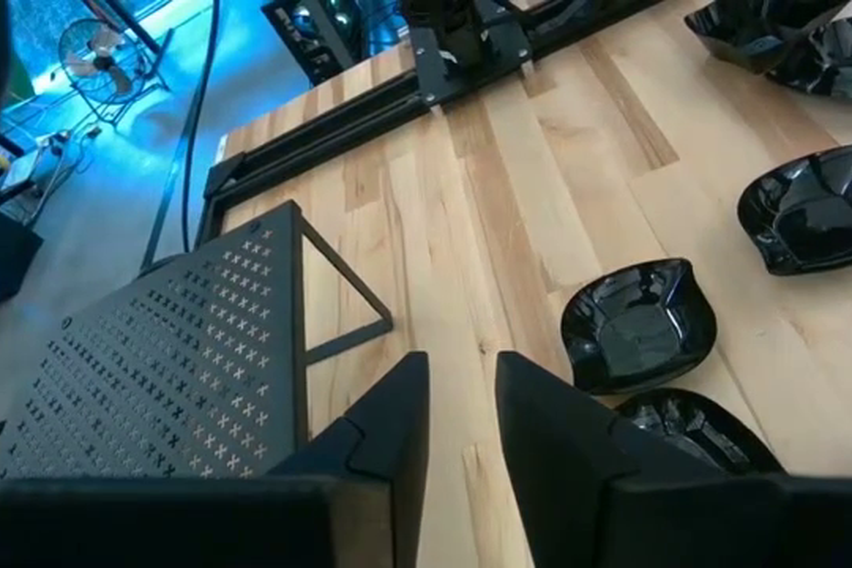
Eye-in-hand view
For the squarish black plate at 830,210, what's the left/right correction for the gripper, in cm? -> 24.2 to the right
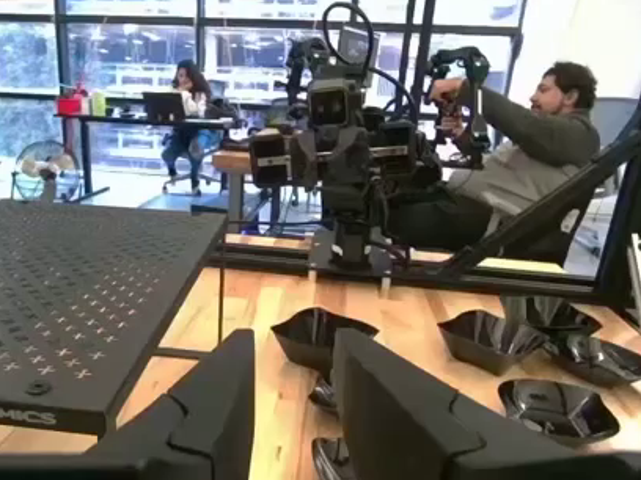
For the squarish black plate at 560,410, what's the left/right correction for the gripper, in cm? -> 25.6 to the right
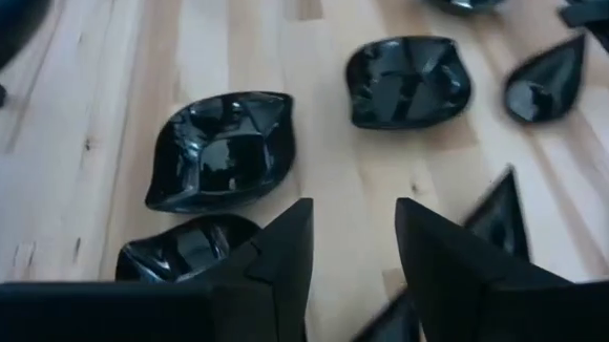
For the leaf-shaped mini plate at 544,84, what's the left/right correction for the gripper, in cm? -> 15.4 to the right
